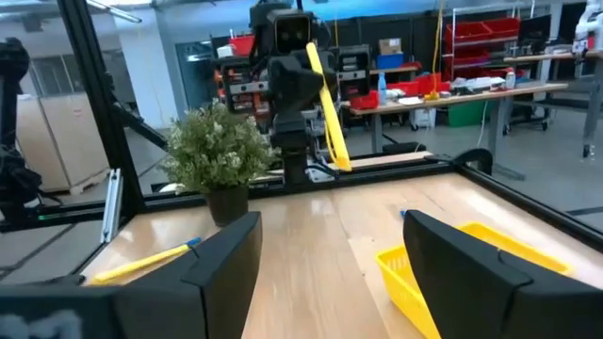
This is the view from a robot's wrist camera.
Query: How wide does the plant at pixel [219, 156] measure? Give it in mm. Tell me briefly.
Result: About 168 millimetres.
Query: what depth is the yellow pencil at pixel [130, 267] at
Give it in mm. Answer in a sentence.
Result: The camera is 445 millimetres from the yellow pencil at pixel [130, 267].
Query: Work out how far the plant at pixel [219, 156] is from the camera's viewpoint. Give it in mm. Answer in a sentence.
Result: It's about 476 millimetres away.
